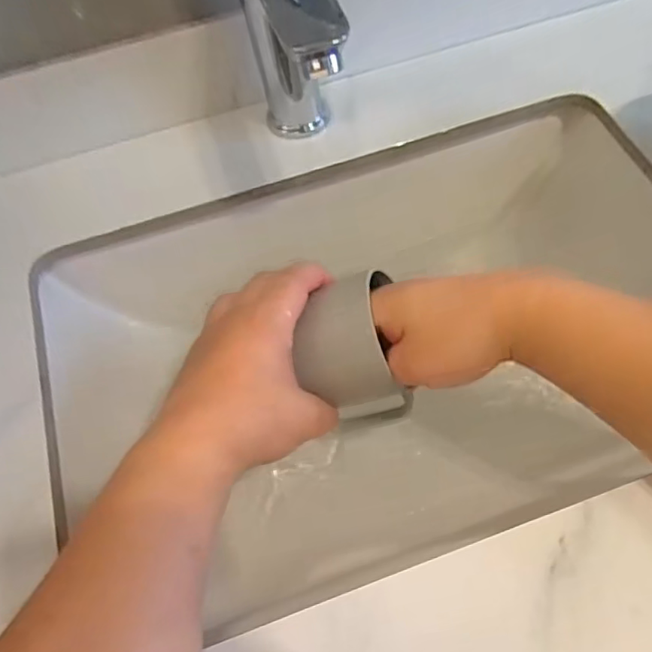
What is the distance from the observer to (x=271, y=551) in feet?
1.232

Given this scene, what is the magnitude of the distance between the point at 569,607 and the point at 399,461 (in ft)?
0.630

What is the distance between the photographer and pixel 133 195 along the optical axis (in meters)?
0.470

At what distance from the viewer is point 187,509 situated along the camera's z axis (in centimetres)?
26.1

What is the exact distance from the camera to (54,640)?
8.15 inches

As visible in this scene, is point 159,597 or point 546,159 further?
point 546,159

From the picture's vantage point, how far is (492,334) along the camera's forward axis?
0.296 meters

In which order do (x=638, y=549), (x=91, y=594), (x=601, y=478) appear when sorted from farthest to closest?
1. (x=601, y=478)
2. (x=638, y=549)
3. (x=91, y=594)

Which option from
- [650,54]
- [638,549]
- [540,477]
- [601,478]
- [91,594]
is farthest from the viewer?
[650,54]

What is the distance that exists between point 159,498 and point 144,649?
2.65 inches

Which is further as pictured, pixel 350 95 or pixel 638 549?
pixel 350 95

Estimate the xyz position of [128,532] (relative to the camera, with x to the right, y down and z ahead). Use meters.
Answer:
(-0.086, 0.093, 0.243)

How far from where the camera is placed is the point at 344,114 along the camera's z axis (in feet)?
1.581

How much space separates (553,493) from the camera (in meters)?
0.327

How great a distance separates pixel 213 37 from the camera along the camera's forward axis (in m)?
0.466

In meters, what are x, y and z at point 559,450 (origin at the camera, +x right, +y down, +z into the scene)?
(0.167, 0.089, 0.367)

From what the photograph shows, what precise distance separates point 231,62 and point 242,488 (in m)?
0.326

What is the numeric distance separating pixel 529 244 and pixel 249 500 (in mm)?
345

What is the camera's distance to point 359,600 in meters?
0.254

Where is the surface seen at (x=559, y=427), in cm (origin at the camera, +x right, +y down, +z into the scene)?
(17.3, 7.6, 38.4)

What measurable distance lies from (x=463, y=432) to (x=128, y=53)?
0.364m

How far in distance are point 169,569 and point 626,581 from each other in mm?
219

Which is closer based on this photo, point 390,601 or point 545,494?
point 390,601
